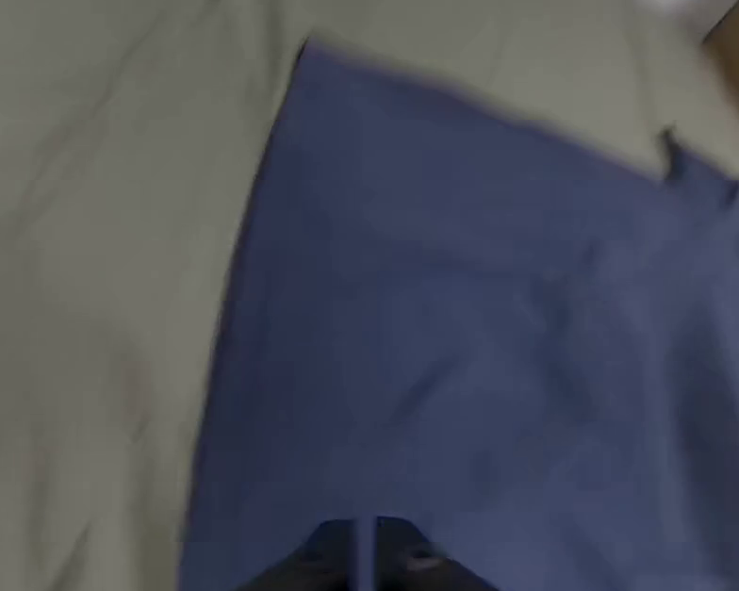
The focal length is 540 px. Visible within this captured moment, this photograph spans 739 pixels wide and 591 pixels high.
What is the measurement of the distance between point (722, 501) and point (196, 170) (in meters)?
0.47

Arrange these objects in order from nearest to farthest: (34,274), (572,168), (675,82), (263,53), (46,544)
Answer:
(46,544) → (34,274) → (263,53) → (572,168) → (675,82)

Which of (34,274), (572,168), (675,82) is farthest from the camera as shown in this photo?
(675,82)

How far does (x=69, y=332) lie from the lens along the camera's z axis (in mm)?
246

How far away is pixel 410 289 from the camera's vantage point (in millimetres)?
330

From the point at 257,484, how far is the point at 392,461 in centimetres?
7.2

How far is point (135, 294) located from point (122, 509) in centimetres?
11.2

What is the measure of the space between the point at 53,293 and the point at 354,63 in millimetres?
298

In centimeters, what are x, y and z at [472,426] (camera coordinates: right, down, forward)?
(6.0, 7.6, 30.1)

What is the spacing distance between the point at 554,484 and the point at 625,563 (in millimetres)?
81

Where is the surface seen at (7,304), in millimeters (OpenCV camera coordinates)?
(-189, 4, 240)

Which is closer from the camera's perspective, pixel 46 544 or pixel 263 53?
pixel 46 544

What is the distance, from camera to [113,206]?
0.29 meters

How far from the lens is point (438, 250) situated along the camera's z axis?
1.160 ft

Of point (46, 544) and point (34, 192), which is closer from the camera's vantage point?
point (46, 544)

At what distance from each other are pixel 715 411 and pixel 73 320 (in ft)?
1.59

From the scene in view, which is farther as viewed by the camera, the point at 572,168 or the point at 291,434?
the point at 572,168

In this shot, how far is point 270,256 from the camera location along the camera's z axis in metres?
0.31

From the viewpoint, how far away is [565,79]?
0.54 m

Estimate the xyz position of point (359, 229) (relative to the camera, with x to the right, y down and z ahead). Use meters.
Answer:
(-0.006, -0.042, 0.338)

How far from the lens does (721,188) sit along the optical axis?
576 millimetres

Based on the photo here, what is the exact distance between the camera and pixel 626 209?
46.4 cm

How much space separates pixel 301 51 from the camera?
1.327ft
